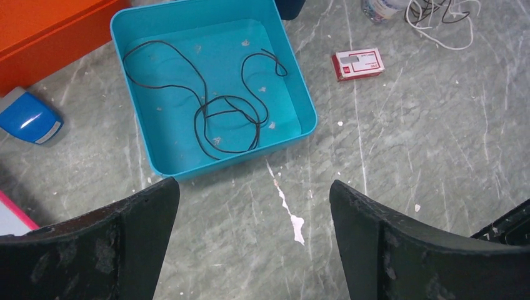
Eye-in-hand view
(1) Would moving right or moving left take the gripper away from the blue eraser?
Solution: right
(2) If the gripper heads right from where it is now, is it moving toward the orange tray located at (54, 29)?
Solution: nope
(3) is the orange tray located at (54, 29) down or up from the blue eraser in the photo? one word answer
Solution: up
